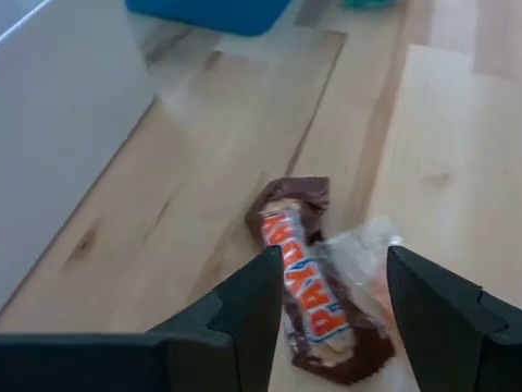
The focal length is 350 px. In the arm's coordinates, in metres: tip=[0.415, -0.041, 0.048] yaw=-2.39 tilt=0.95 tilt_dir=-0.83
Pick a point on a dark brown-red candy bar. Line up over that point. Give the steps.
Dark brown-red candy bar: at (346, 364)
Where the gripper would land: (331, 288)
Gap right in the image: about 0.006 m
Gap up in the image: about -0.023 m
Image right, in the arm's axes = (cos(yaw), sin(yaw)) = (cos(-2.39), sin(-2.39)) = (-0.731, -0.683)
Image up, in the arm's axes = (-sin(yaw), cos(yaw)) = (0.683, -0.731)
Move = gap right * image right + gap up * image up = 0.006 * (-0.731, -0.683) + (-0.023) * (0.683, -0.731) = (-0.020, 0.013) m
Goal = tip + move = (0.415, -0.041) + (-0.020, 0.013) = (0.395, -0.028) m
Length of the move = sqrt((-0.020)^2 + 0.013^2) = 0.024 m
Lined up to begin with (within 0.02 m)? 0.024 >= 0.02, so no
